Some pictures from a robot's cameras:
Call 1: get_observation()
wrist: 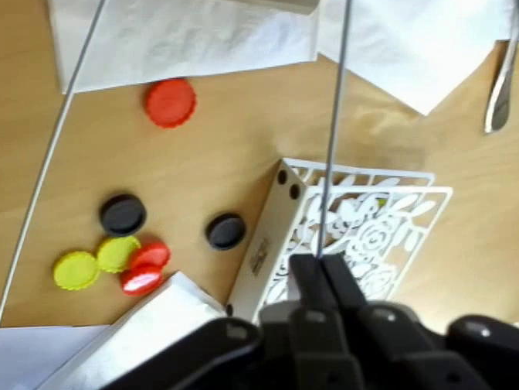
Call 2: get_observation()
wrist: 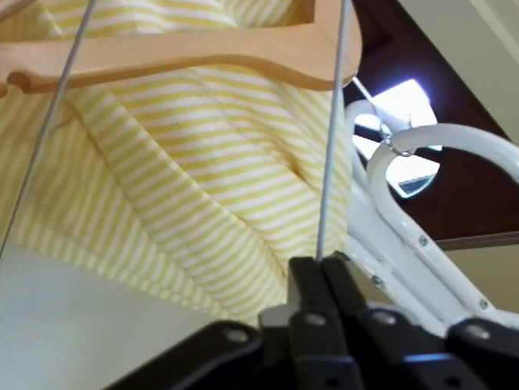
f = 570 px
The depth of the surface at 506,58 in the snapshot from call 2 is 1087 mm.
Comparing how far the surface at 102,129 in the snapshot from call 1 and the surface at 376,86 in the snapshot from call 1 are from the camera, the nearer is the surface at 102,129 in the snapshot from call 1.
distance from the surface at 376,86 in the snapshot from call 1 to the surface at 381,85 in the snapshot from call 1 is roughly 4 mm
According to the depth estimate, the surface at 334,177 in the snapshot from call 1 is 441 mm from the camera.
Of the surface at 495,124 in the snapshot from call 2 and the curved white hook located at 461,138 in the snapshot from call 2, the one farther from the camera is the surface at 495,124 in the snapshot from call 2.
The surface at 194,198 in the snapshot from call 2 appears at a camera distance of 308 mm.
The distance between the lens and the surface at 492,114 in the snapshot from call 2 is 1188 mm.
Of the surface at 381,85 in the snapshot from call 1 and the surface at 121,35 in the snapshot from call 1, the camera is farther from the surface at 381,85 in the snapshot from call 1.
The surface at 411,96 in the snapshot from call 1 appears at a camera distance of 439 mm.
